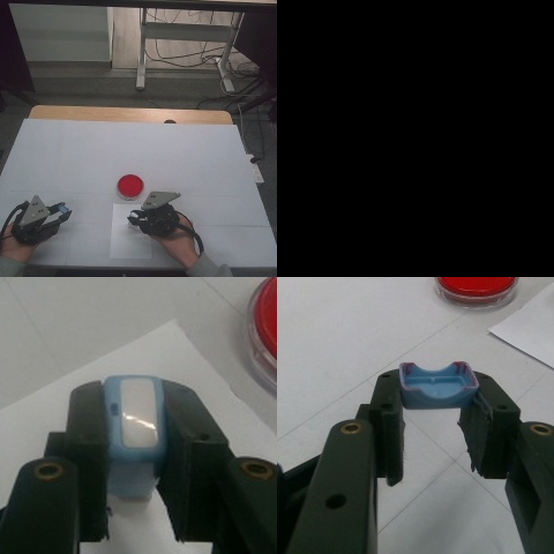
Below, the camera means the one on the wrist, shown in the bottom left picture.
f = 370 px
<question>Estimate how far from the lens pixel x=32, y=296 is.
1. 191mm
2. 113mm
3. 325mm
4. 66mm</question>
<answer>1.</answer>
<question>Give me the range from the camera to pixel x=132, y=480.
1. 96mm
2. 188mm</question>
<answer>1.</answer>
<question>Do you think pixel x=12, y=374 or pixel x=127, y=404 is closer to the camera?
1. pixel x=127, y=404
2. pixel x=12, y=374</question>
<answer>1.</answer>
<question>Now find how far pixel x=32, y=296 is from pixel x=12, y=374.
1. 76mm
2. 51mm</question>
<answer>2.</answer>
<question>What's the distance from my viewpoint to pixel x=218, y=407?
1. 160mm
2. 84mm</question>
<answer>1.</answer>
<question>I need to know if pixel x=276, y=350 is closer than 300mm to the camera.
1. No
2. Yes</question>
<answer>2.</answer>
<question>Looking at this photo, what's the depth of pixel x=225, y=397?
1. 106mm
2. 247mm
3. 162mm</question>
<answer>3.</answer>
